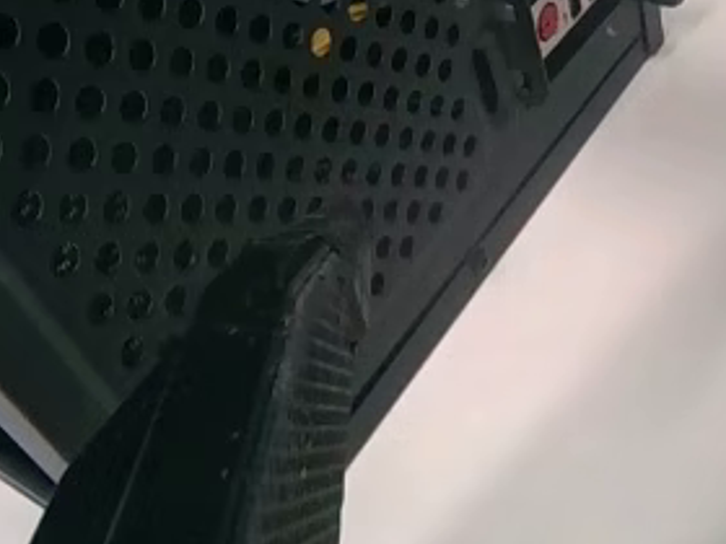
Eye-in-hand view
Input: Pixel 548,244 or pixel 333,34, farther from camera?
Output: pixel 548,244
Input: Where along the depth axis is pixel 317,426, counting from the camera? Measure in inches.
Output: 3.3 in
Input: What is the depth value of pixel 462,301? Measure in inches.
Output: 9.5 in
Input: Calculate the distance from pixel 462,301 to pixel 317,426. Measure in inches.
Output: 6.3 in
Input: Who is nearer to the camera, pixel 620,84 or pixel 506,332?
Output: pixel 506,332
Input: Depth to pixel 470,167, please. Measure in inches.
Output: 9.0 in
